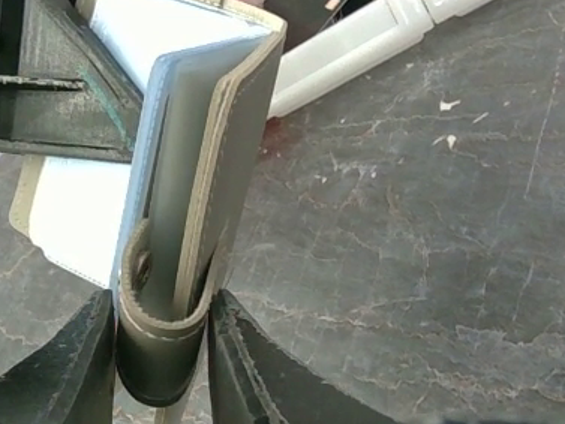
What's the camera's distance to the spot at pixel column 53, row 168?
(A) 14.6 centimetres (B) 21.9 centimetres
B
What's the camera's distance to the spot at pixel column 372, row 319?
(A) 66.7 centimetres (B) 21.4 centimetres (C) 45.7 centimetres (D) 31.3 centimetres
D
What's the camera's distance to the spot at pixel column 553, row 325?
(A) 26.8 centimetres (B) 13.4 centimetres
A
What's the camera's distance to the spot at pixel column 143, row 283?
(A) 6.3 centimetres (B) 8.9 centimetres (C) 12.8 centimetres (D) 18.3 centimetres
C
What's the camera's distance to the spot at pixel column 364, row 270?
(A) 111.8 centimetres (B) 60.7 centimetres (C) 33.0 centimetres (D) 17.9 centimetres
C
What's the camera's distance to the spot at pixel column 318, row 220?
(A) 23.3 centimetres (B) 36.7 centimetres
B
